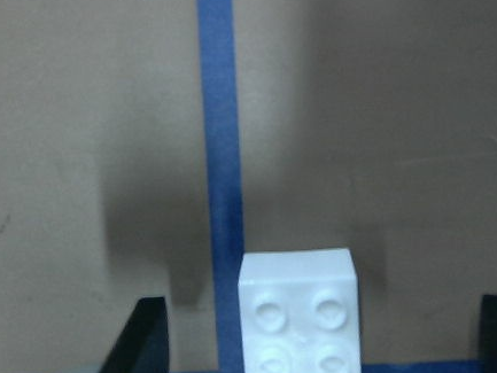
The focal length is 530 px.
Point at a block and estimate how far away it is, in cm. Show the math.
Location: (299, 300)
Opposite edges: (241, 320), (358, 316)
Size in the image = sqrt((358 - 241)^2 + (320 - 316)^2) = 117 px
Physical size ≈ 3.3 cm
Distance = focal length * physical size / size in the image = 530 * 3.3 / 117 = 14.9 cm
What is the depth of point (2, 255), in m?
0.17
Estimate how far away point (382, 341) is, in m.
0.17
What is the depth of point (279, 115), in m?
0.16
